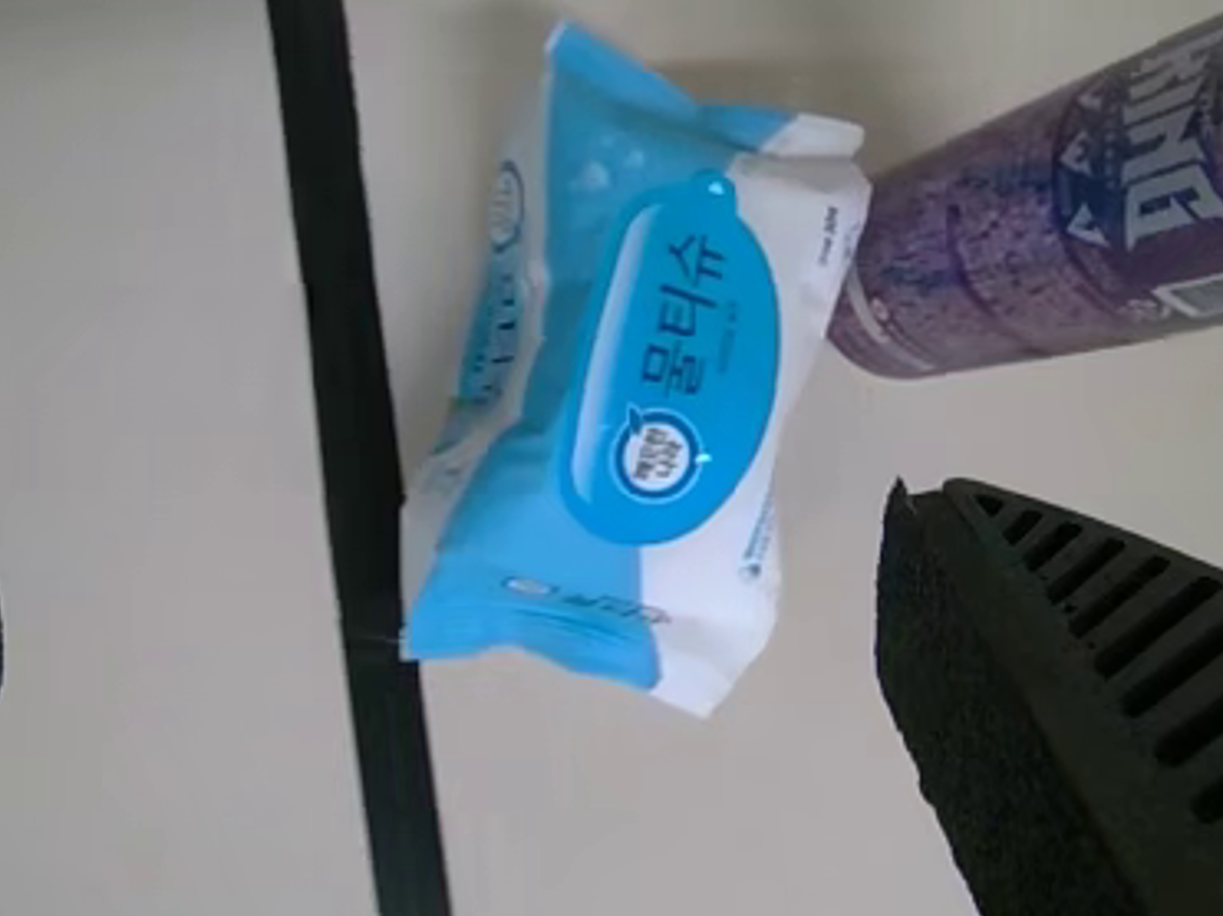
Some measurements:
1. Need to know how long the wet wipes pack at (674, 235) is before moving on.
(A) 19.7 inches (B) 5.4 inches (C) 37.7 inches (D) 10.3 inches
B
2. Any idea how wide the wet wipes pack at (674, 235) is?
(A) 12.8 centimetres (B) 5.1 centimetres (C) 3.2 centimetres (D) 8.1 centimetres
D
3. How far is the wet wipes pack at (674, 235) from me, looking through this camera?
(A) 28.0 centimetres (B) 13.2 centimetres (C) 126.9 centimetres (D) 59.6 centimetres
A
